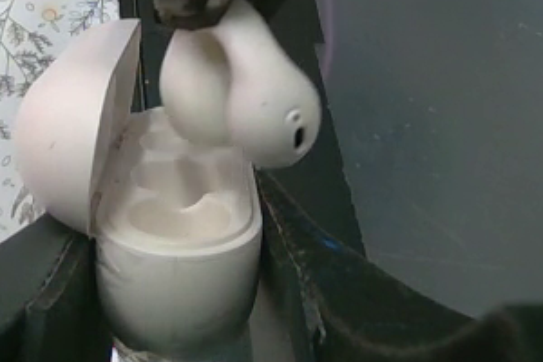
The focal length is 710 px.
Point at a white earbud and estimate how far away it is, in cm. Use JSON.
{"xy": [232, 89], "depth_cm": 9.0}
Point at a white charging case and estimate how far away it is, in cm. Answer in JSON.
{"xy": [169, 205], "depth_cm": 10.2}
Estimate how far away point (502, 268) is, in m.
0.416
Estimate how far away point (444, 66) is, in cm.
49.4
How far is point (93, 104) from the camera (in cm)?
9.6
